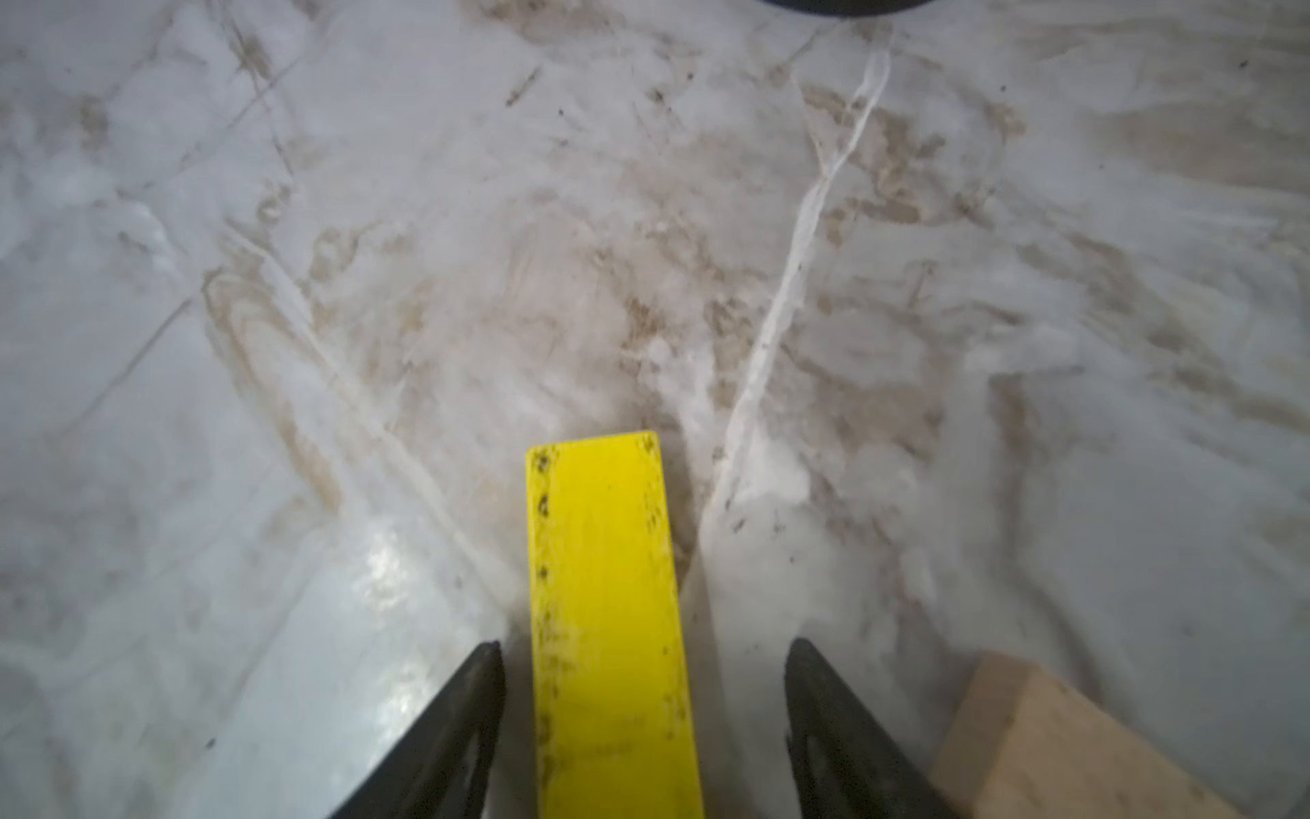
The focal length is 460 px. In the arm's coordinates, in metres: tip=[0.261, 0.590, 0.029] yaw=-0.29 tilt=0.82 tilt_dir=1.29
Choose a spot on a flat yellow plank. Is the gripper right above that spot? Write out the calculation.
Flat yellow plank: at (605, 602)
Going straight down, the gripper lands at: (648, 668)
Error right in the picture ≈ -0.009 m
Error up in the picture ≈ 0.012 m
Picture right, in the arm's axes = (cos(yaw), sin(yaw)) = (cos(-0.29), sin(-0.29)) = (0.958, -0.286)
Picture up, in the arm's axes = (-sin(yaw), cos(yaw)) = (0.286, 0.958)
Move = error right × picture right + error up × picture up = -0.009 × (0.958, -0.286) + 0.012 × (0.286, 0.958) = (-0.005, 0.014) m
Goal = tip + move = (0.261, 0.590) + (-0.005, 0.014) = (0.256, 0.604) m
Length of the move = √((-0.005)² + 0.014²) = 0.015 m
Lined up (within 0.02 m)? 0.015 < 0.02, so yes
